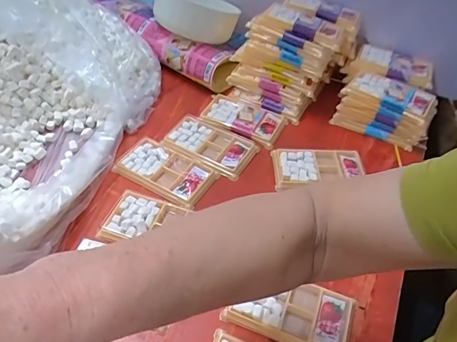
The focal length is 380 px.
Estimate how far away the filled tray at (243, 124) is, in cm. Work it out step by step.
Opposite edges: (209, 102), (279, 134)
Physical size ≈ 12.9 cm
Apparent size = √((279 - 209)² + (134 - 102)²) = 77 px
Depth = focal length × physical size / apparent size = 380 × 12.9 / 77 = 63.7 cm
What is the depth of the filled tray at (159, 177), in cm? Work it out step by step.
Opposite edges: (127, 151), (205, 193)
Physical size ≈ 12.9 cm
Apparent size = √((205 - 127)² + (193 - 151)²) = 89 px
Depth = focal length × physical size / apparent size = 380 × 12.9 / 89 = 55.1 cm
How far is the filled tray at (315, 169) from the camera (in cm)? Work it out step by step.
Opposite edges: (273, 170), (359, 154)
Physical size ≈ 13.1 cm
Apparent size = √((359 - 273)² + (170 - 154)²) = 87 px
Depth = focal length × physical size / apparent size = 380 × 13.1 / 87 = 57.2 cm
